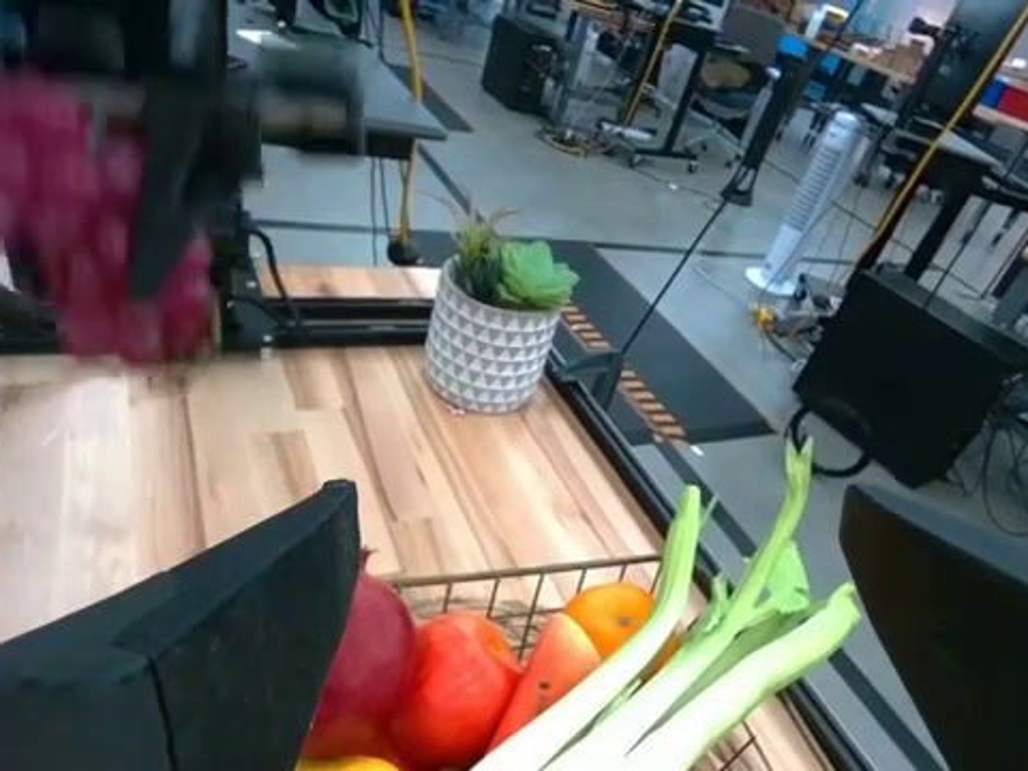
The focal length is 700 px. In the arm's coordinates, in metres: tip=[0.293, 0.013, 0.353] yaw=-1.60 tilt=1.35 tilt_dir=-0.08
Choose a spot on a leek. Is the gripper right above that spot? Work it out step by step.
Leek: at (549, 727)
Going straight down, the gripper lands: below the image
Error right in the image ≈ 0.044 m
Error up in the image ≈ 0.092 m
Image right, in the arm's axes = (cos(yaw), sin(yaw)) = (cos(-1.60), sin(-1.60)) = (-0.029, -1.000)
Image up, in the arm's axes = (-sin(yaw), cos(yaw)) = (1.000, -0.029)
Move = error right × image right + error up × image up = 0.044 × (-0.029, -1.000) + 0.092 × (1.000, -0.029) = (0.091, -0.047) m
Target = tip + move = (0.293, 0.013) + (0.091, -0.047) = (0.384, -0.034) m
Length of the move = √(0.091² + (-0.047)²) = 0.102 m
Lined up (within 0.02 m)? 0.102 ≥ 0.02, so no
